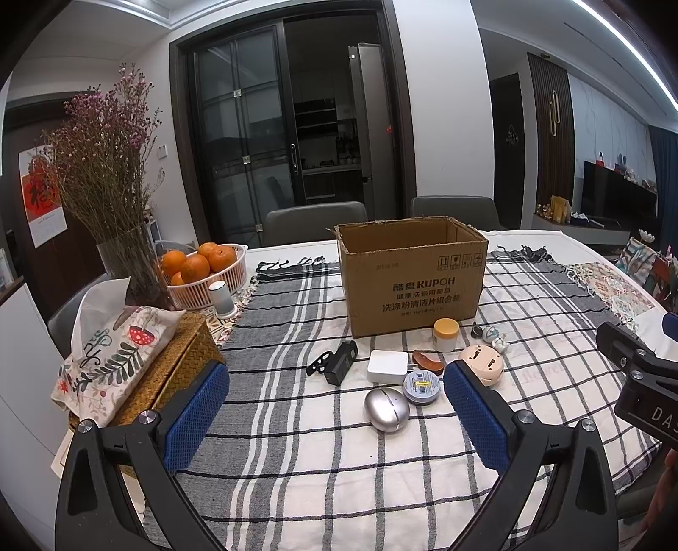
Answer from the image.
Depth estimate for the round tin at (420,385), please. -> 30 centimeters
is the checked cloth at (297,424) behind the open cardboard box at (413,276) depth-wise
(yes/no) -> no
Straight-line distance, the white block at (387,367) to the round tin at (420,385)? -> 5 centimeters
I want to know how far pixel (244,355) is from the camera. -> 41 centimeters
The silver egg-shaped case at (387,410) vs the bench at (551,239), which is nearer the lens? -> the silver egg-shaped case
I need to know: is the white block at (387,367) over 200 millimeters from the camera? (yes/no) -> yes
